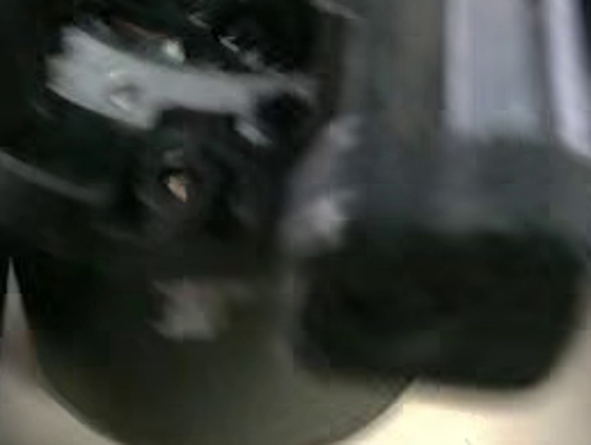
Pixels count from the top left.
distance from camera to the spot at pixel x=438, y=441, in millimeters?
About 97mm from the camera.

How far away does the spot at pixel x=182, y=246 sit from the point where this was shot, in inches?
Roughly 2.4in from the viewpoint.

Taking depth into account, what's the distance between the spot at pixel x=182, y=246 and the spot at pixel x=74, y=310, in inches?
Estimated: 0.8in.

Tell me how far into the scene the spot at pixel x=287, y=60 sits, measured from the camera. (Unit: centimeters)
About 6.6cm.

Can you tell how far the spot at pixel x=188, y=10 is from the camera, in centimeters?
6.5cm or so.

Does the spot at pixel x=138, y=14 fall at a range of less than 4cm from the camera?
no

